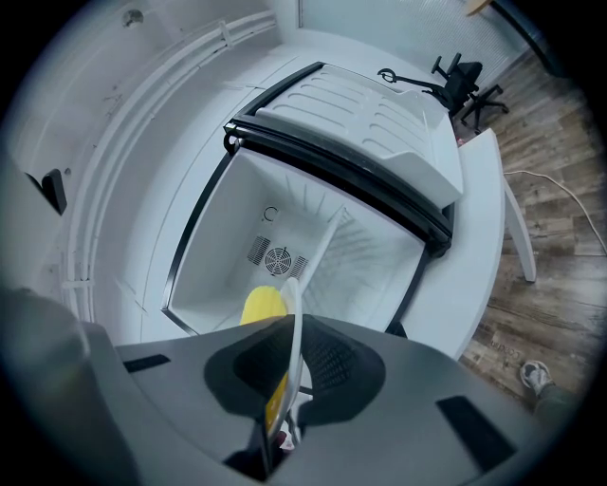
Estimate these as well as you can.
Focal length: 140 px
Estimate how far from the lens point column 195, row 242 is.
0.25 metres
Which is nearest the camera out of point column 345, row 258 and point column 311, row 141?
Point column 311, row 141
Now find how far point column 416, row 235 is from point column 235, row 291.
0.51 metres
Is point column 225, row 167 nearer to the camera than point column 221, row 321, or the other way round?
Point column 225, row 167
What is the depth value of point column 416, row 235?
0.23 metres
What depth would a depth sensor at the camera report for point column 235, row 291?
0.44 metres
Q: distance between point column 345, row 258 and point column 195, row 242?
0.40 metres
